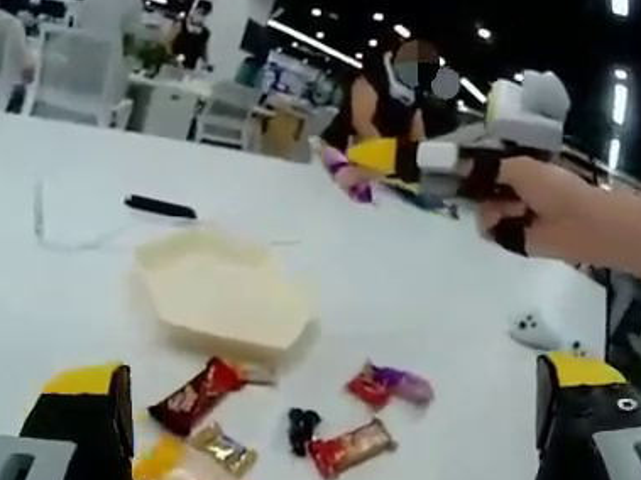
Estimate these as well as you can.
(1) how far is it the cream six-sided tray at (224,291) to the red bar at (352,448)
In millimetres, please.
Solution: about 229 mm
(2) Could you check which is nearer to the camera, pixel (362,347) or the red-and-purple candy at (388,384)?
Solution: the red-and-purple candy at (388,384)
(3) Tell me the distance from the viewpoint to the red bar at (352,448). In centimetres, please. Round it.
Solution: about 25 cm
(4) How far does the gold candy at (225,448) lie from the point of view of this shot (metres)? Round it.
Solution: about 0.22 m
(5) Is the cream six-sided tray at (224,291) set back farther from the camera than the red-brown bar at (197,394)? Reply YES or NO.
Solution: YES
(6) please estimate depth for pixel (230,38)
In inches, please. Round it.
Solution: about 152 in
